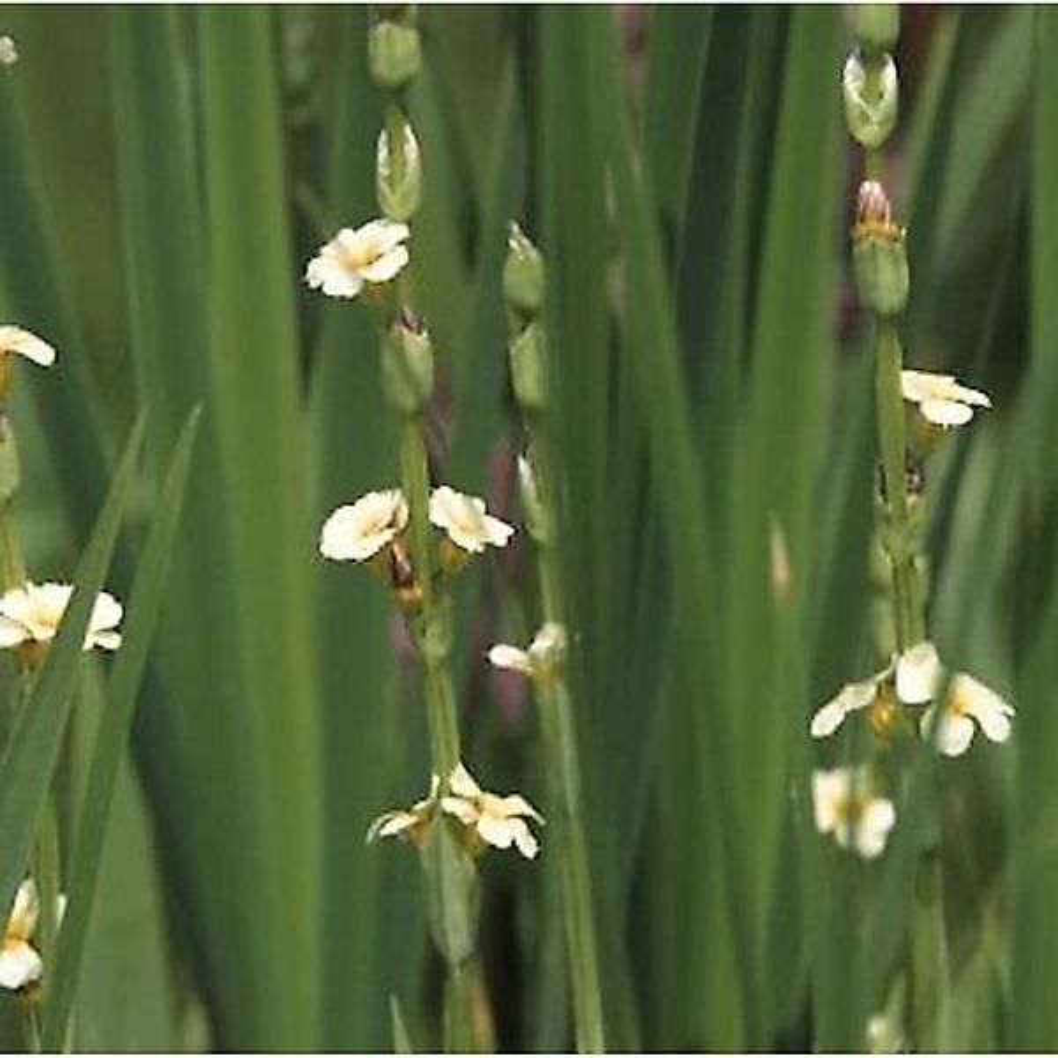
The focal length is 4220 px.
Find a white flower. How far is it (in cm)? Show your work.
Pixel: (956, 702)
Opposite edges: (900, 660), (1004, 741)
Apparent span = √((1004 − 900)² + (741 − 660)²) = 132 px
Actual span ≈ 2.4 cm
Distance from the camera = focal length × actual span / apparent span = 4220 × 2.4 / 132 = 76.7 cm
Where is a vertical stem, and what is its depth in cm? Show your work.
Pixel: (566, 783)
Opposite edges: (535, 424), (593, 1053)
Apparent span = √((593 − 535)² + (1053 − 424)²) = 632 px
Actual span ≈ 11.6 cm
Distance from the camera = focal length × actual span / apparent span = 4220 × 11.6 / 632 = 77.5 cm
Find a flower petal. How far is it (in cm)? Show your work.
Pixel: (917, 674)
Opposite edges: (910, 704), (926, 640)
Apparent span = √((926 − 910)² + (704 − 640)²) = 66 px
Actual span ≈ 1.1 cm
Distance from the camera = focal length × actual span / apparent span = 4220 × 1.1 / 66 = 70.3 cm
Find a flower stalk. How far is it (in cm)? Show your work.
Pixel: (551, 648)
Opposite edges: (515, 224), (586, 1050)
Apparent span = √((586 − 515)² + (1050 − 224)²) = 829 px
Actual span ≈ 15.1 cm
Distance from the camera = focal length × actual span / apparent span = 4220 × 15.1 / 829 = 76.9 cm
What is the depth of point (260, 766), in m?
0.888
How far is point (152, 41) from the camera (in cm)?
88.5
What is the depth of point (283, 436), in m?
0.916
